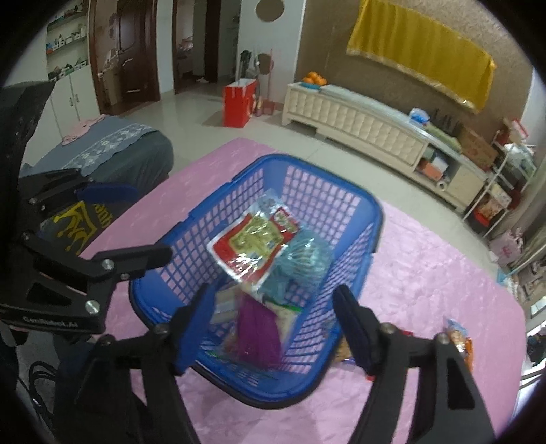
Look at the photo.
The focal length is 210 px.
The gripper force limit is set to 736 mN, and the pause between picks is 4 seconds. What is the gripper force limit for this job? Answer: 736 mN
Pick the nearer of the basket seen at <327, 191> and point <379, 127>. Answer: the basket seen at <327, 191>
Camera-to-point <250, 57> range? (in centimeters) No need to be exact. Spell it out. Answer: one hundred forty-three centimetres
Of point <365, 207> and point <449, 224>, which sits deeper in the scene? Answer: point <449, 224>
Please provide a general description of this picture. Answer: A black robotic gripper is positioned over a blue bin holding several plastic-wrapped items on a pink-covered table, with other furniture and a window in the room behind it.
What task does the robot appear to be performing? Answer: Sorting packaged items using a bin
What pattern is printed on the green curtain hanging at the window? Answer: The fabric hanging at the window is yellow rather than green, and no printed pattern is evident on it.
